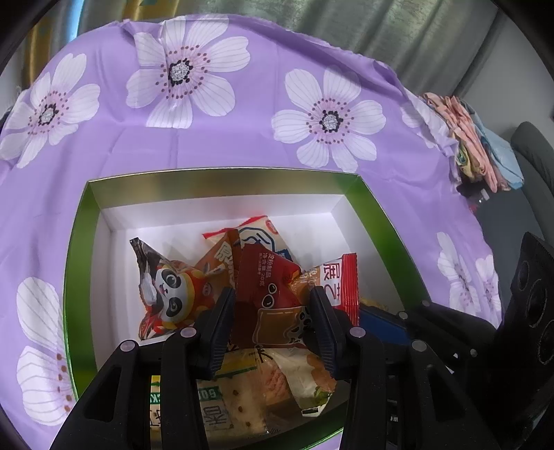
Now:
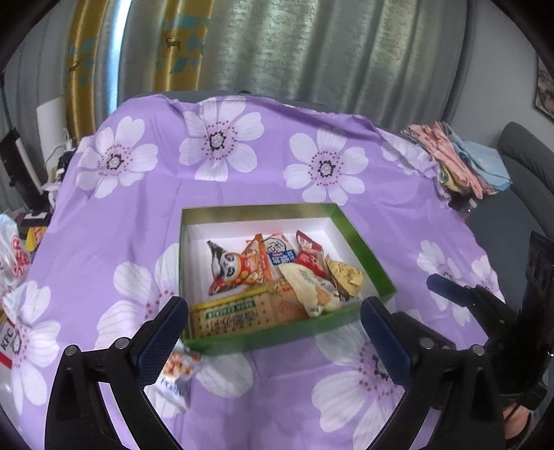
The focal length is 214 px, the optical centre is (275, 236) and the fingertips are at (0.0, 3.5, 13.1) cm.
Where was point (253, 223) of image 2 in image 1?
[222, 200]
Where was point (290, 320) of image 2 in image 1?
[287, 410]
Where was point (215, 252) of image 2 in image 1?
[147, 263]
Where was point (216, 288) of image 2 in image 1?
[149, 331]
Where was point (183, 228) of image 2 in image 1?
[91, 215]
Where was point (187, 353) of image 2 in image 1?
out of view
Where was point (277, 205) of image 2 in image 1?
[262, 170]
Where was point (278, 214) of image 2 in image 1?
[262, 185]
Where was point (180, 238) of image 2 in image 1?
[73, 237]
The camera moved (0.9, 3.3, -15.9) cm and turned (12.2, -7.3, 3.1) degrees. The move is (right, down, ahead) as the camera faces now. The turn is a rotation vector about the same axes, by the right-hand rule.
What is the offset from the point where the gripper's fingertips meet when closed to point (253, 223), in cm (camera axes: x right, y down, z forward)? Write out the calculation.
Match in image 1: (222, 200)
Lens distortion: small
Without the rotation = (222, 200) rotated by (-12.2, 7.3, -3.1) degrees = (250, 248)
Shift in y = 248 - 223 = 25 px
Pixels from centre = 248 - 236 = 12 px
Depth = (focal length · move down - pixels from centre · move ahead) / shift = (214 · 3.3 - 12 · (-15.9)) / 25 = (706.2 - (-190.8)) / 25 = 897 / 25 = 35.9 cm
Right of the camera = (x - centre x) · depth / focal length = (253 - 275) · 35.9 / 214 = -3.7 cm
Down from the camera = (y - centre y) · depth / focal length = (223 - 236) · 35.9 / 214 = -2.2 cm
Offset = (right, down, depth) - fingertips = (-3.7, -2.2, 35.9) - (0.0, 3.5, 13.1) = (-3.7, -5.7, 22.8) cm
Would the fingertips close on that exact spot? no
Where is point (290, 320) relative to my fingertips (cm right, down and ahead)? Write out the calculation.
Match in image 1: (287, 410)
Lens distortion: too large to triangulate
Estimated depth ≈ 24.2 cm
Right of the camera ≈ 1.9 cm
Down from the camera ≈ 10.1 cm
Offset = (right, down, depth) - fingertips = (1.9, 10.1, 24.2) - (0.0, 3.5, 13.1) = (1.9, 6.6, 11.1) cm
Would the fingertips close on that exact spot? no
